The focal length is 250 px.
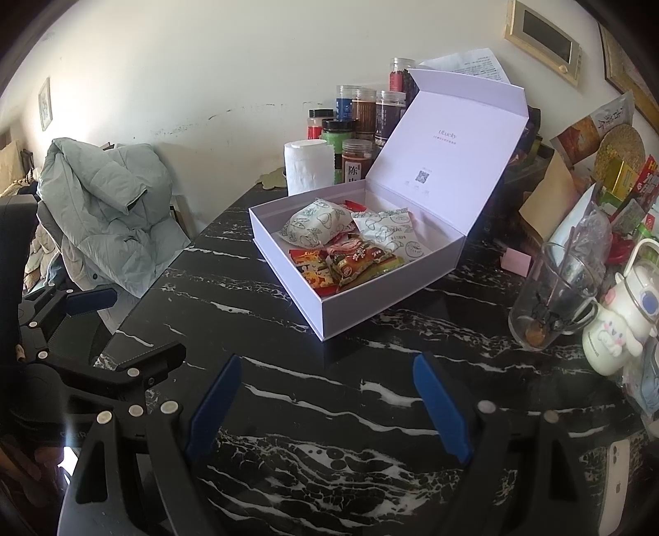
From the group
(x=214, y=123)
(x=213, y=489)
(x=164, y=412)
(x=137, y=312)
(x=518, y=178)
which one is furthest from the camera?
(x=214, y=123)

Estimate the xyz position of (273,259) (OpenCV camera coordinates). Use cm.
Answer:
(-7.2, -3.4, 32.9)

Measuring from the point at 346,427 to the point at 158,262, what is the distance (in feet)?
2.712

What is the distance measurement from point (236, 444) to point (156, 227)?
2.861 ft

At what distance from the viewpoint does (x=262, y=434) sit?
18.6cm

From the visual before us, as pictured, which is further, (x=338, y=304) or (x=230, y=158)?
(x=230, y=158)

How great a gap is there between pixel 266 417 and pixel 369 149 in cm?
46.0

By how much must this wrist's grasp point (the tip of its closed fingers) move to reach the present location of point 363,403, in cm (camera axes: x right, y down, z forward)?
(3.1, 6.9, 7.9)

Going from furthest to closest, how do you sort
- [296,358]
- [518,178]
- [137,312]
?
[518,178]
[137,312]
[296,358]

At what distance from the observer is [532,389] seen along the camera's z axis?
19.3 centimetres

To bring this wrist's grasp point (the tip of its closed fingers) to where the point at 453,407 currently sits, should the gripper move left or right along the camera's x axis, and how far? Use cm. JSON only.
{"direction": "right", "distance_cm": 4.4}

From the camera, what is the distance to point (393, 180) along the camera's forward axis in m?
0.390

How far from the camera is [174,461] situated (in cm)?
4.7

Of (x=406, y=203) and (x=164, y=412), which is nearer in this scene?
(x=164, y=412)

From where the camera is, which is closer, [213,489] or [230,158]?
[213,489]

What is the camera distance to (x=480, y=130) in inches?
10.89

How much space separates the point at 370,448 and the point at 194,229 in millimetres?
1007

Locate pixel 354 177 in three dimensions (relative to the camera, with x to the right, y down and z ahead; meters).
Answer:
(0.052, -0.211, 0.461)

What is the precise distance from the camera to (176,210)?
0.859m

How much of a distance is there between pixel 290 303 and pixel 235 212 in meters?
0.280

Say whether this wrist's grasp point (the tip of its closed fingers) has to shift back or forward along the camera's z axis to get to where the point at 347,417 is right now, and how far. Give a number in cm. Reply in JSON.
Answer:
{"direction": "forward", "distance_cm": 7.0}

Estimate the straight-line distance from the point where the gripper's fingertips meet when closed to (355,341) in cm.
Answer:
13.2

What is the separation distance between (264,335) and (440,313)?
20.4cm

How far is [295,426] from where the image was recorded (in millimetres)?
193

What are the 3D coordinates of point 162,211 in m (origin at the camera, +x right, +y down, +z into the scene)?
(-0.603, -0.270, 0.756)

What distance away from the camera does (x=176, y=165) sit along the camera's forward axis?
28.41 inches

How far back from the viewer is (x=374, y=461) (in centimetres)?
16.8
